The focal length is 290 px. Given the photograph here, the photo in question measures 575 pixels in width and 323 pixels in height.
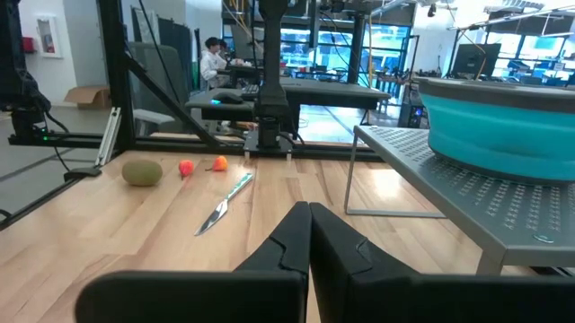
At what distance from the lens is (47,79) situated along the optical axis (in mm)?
3940

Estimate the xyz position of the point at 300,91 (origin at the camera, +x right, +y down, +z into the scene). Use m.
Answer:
(0.059, -0.270, 1.089)

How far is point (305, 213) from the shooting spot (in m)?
0.092

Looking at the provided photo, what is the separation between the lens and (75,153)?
71.7 centimetres

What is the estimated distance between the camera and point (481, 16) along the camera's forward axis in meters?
4.484

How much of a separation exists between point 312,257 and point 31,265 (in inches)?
15.86

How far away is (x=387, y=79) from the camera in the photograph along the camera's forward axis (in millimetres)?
4745

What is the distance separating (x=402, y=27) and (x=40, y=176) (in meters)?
5.142

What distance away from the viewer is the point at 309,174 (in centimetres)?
67.0

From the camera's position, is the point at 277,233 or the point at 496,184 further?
the point at 496,184

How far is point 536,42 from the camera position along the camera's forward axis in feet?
13.976

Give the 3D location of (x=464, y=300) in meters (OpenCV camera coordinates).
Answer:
(0.021, 0.016, 0.034)

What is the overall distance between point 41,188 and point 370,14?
1376 millimetres

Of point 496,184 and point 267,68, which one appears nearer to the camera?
point 496,184

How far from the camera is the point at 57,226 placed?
41.3cm

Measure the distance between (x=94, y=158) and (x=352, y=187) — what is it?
0.601m

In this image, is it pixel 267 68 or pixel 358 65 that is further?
pixel 358 65

